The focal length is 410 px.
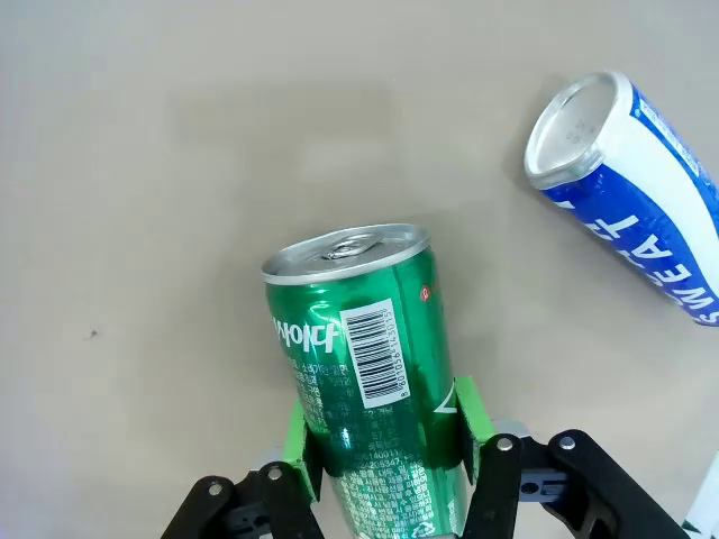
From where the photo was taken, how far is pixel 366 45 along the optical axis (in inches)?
5.03

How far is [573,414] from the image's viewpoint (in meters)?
0.18

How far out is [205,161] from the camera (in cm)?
13.2

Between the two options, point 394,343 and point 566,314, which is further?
point 566,314

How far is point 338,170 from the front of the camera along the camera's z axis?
0.14m

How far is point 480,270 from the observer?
0.15 meters

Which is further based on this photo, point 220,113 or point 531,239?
point 531,239

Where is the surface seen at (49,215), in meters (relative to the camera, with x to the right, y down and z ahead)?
(-0.124, -0.025, 0.127)

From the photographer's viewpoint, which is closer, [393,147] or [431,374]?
[431,374]

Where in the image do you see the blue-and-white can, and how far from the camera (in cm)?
(629, 185), 10.0 cm

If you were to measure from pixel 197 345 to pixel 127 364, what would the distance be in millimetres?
34

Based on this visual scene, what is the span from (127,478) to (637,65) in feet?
1.04

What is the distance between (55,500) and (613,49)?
37.6 centimetres

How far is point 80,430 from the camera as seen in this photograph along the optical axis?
0.15 meters

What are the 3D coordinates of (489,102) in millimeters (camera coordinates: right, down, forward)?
(48, -65, 138)

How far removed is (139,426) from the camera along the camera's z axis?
0.509 feet

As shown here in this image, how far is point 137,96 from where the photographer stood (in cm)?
12.2

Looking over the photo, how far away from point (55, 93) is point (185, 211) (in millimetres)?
77
